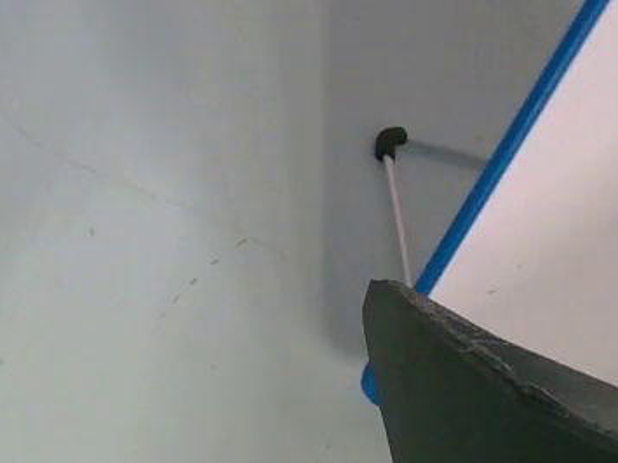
The distance between the lens and the surface at (x=298, y=394) is 331 millimetres.
The distance between the lens and the surface at (x=441, y=225) is 438 millimetres.
The distance between the lens and the surface at (x=617, y=441) is 80 millimetres.
The distance between the lens and the surface at (x=509, y=437) is 96 millimetres.
The distance between the lens and the surface at (x=479, y=288) is 319 millimetres.
The distance between the lens and the surface at (x=115, y=11) is 325 millimetres.
